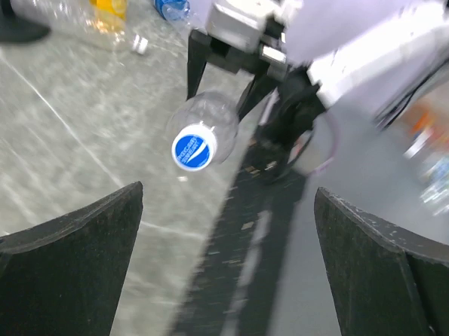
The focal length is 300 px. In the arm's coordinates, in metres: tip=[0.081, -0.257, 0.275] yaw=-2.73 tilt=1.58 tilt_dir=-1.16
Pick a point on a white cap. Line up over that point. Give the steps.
White cap: at (198, 130)
Where the gripper would land: (147, 307)
Error right in the image ≈ -0.015 m (as if seen from straight overhead; perspective puts the point's pixel right of the landing spot)
Error up in the image ≈ 0.063 m
Image right, in the arm's axes = (cos(yaw), sin(yaw)) = (cos(-2.73), sin(-2.73)) = (-0.916, -0.400)
Image up, in the arm's axes = (-sin(yaw), cos(yaw)) = (0.400, -0.916)
Move = error right × image right + error up × image up = -0.015 × (-0.916, -0.400) + 0.063 × (0.400, -0.916) = (0.039, -0.052) m
Target = tip + move = (0.081, -0.257) + (0.039, -0.052) = (0.120, -0.309) m
Length of the move = √(0.039² + (-0.052)²) = 0.065 m
Lined up already (within 0.02 m)? 0.065 ≥ 0.02, so no
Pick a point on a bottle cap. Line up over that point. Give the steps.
Bottle cap: at (193, 149)
Where the gripper would land: (147, 307)
Error right in the image ≈ -0.015 m (as if seen from straight overhead; perspective puts the point's pixel right of the landing spot)
Error up in the image ≈ 0.053 m
Image right, in the arm's axes = (cos(yaw), sin(yaw)) = (cos(-2.73), sin(-2.73)) = (-0.916, -0.400)
Image up, in the arm's axes = (-sin(yaw), cos(yaw)) = (0.400, -0.916)
Move = error right × image right + error up × image up = -0.015 × (-0.916, -0.400) + 0.053 × (0.400, -0.916) = (0.035, -0.043) m
Target = tip + move = (0.081, -0.257) + (0.035, -0.043) = (0.116, -0.300) m
Length of the move = √(0.035² + (-0.043)²) = 0.055 m
Lined up already (within 0.02 m)? 0.055 ≥ 0.02, so no
